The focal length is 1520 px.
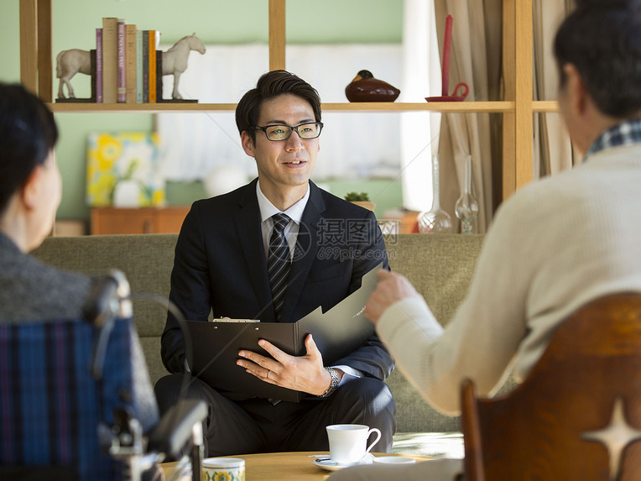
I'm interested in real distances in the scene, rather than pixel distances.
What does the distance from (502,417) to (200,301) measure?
2652mm

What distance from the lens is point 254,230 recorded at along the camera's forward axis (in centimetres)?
443

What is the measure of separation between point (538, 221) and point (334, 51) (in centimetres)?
1002

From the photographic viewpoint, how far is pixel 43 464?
1.78 m

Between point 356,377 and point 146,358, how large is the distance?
121cm

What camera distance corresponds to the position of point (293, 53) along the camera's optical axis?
11.8 m

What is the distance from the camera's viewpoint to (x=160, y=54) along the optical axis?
565cm

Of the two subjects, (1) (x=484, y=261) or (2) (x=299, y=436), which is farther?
(2) (x=299, y=436)

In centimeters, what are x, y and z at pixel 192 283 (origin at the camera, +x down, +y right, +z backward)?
(12, -37, -437)

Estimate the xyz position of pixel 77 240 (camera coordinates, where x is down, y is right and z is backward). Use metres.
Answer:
(0.00, -0.83, -5.19)

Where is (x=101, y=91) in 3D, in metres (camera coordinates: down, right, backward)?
(-0.55, -0.80, -5.61)

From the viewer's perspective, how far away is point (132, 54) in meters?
5.55

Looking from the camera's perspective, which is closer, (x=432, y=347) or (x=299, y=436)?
(x=432, y=347)

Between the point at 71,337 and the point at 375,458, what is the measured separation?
4.88 feet

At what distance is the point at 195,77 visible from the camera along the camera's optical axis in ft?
38.7

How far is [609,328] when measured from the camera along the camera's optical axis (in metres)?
1.64

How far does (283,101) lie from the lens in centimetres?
455

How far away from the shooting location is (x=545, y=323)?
1.86m

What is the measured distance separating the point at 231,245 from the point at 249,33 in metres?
7.67

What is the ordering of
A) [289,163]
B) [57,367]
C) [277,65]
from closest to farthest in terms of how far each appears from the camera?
[57,367] → [289,163] → [277,65]

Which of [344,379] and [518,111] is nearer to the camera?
[344,379]

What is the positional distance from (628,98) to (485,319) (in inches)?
13.3

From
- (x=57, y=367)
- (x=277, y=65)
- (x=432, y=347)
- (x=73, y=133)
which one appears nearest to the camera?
(x=57, y=367)
